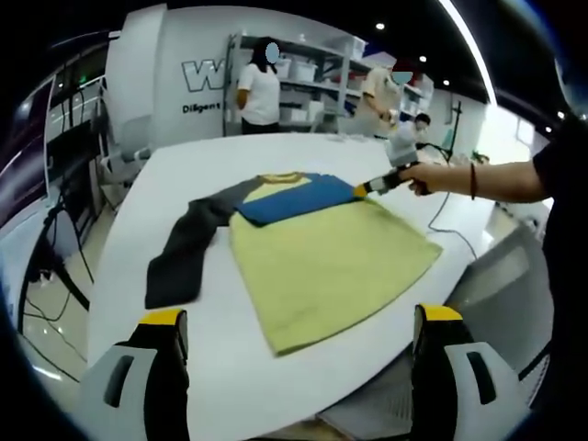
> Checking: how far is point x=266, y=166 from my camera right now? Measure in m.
0.623 m.
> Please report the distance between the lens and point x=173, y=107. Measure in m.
1.808 m.
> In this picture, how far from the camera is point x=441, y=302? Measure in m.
0.227 m.
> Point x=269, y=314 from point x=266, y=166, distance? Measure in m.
0.506 m.
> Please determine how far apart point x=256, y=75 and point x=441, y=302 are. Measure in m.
1.766 m.
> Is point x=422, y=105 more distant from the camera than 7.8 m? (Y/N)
N.
